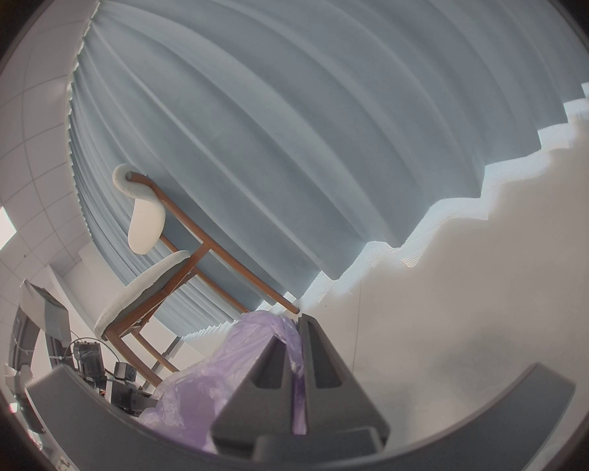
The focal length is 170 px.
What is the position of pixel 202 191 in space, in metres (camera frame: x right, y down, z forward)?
(-0.294, -0.139, 0.501)

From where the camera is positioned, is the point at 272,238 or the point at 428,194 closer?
the point at 428,194

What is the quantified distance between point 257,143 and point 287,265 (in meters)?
0.382

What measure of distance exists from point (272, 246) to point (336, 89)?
1.527ft

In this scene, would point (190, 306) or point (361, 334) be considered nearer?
point (361, 334)

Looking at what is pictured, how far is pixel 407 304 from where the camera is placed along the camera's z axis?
277mm

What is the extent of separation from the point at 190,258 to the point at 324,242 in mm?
425

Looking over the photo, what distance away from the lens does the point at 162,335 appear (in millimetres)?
2494

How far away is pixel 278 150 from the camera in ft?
1.398

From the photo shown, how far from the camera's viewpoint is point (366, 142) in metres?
0.327

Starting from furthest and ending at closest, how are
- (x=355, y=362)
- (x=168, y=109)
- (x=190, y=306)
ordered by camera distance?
(x=190, y=306) > (x=168, y=109) > (x=355, y=362)

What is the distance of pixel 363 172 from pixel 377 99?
0.546 feet

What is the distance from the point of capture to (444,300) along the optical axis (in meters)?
0.219

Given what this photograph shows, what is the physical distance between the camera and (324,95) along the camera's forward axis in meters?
0.296

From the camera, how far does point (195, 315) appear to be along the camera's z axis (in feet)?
4.008

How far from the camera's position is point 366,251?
48.8 centimetres

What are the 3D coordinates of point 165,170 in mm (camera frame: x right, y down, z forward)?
(-453, -227, 496)

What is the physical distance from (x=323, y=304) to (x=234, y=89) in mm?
651

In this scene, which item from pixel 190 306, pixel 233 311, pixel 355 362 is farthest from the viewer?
pixel 190 306

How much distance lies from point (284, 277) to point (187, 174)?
1.535 feet

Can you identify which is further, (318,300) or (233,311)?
(233,311)

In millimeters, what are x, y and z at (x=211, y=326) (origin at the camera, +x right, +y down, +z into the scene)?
(-689, 745, 1235)

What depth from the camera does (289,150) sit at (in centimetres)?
41.7
